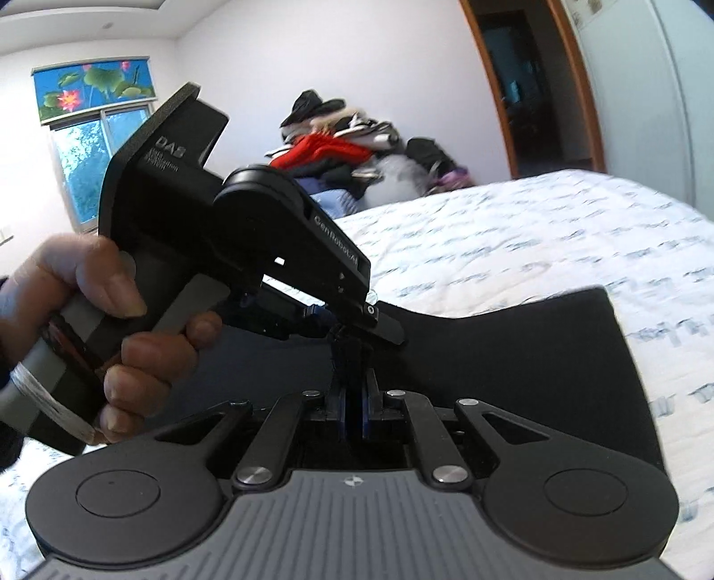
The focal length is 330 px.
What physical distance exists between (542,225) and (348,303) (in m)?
0.327

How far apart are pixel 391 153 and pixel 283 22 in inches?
63.47

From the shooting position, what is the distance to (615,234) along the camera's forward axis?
27.8 centimetres

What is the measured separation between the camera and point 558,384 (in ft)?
0.458

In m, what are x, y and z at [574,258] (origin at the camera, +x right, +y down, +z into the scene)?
(0.213, -0.042, 0.271)

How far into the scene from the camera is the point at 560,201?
0.421 meters

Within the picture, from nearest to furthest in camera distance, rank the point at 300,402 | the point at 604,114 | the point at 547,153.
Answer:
the point at 300,402, the point at 604,114, the point at 547,153

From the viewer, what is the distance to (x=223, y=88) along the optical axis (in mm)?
2514

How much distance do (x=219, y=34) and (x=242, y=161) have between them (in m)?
1.427

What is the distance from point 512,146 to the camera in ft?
7.159

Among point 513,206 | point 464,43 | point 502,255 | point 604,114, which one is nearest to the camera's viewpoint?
point 502,255

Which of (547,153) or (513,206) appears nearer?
(513,206)

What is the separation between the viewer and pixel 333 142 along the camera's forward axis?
208.1 centimetres

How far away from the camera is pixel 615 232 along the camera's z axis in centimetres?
28.1

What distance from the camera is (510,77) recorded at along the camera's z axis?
2302 mm

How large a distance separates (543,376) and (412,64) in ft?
8.856

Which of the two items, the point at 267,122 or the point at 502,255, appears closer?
the point at 502,255

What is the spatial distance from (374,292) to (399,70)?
8.298ft

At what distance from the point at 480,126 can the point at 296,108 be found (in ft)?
4.641

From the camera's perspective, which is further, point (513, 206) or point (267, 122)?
point (267, 122)

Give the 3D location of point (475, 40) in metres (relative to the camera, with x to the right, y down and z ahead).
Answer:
(0.918, -1.968, 1.825)

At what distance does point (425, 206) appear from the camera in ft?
2.073

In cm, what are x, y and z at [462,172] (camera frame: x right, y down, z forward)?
(77.5, -92.6, 219.0)
